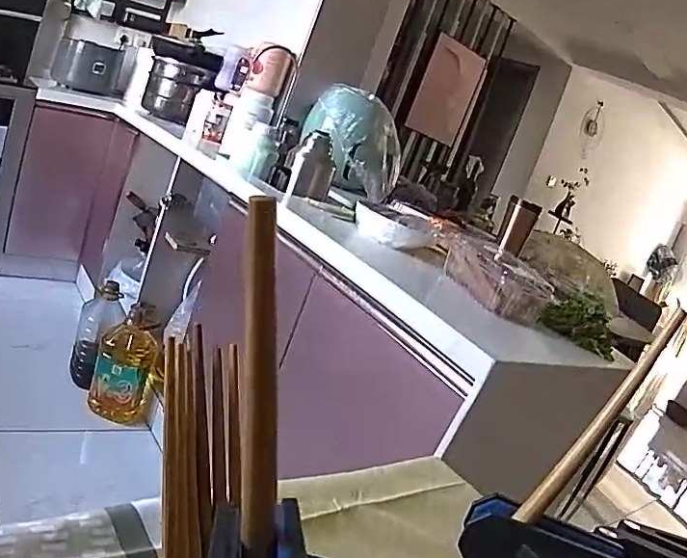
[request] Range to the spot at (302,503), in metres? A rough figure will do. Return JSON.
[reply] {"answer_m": 0.46}
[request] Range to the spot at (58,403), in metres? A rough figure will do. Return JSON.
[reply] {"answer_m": 1.57}
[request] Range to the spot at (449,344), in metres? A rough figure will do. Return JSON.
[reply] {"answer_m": 0.84}
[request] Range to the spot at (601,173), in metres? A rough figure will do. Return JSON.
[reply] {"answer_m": 5.04}
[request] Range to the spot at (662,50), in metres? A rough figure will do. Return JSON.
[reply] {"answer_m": 3.36}
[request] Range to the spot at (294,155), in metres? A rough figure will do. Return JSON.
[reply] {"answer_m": 1.45}
